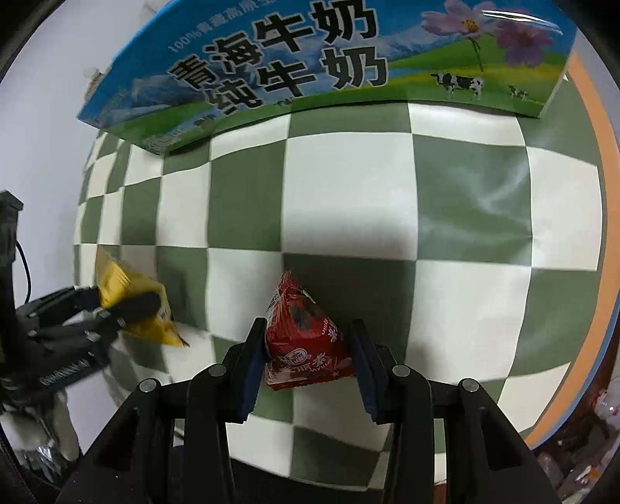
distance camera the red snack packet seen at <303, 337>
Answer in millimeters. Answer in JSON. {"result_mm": 104}
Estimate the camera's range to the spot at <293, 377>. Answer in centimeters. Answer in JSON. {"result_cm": 11.3}
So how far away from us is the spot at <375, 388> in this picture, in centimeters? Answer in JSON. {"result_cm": 7.1}
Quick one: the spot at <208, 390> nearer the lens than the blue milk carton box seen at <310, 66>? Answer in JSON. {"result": true}
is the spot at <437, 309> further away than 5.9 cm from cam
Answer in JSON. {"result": true}
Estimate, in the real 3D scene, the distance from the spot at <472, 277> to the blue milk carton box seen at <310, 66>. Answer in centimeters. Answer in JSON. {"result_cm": 15.4}
